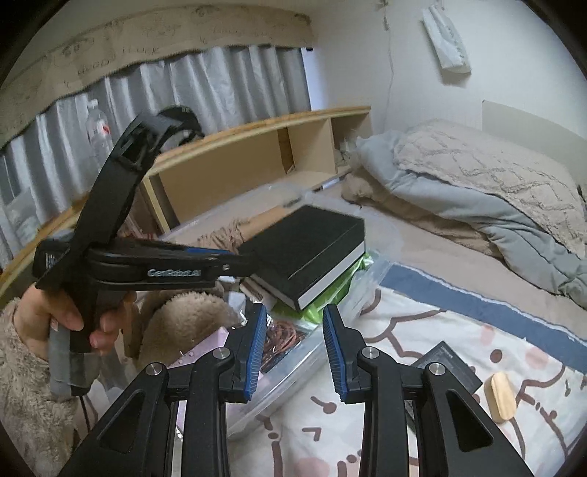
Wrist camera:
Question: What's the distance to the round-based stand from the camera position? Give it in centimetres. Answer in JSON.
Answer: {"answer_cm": null}

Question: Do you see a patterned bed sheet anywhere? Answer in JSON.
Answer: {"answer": true}

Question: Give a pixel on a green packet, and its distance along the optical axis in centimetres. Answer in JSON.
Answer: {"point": [332, 289], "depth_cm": 24.0}

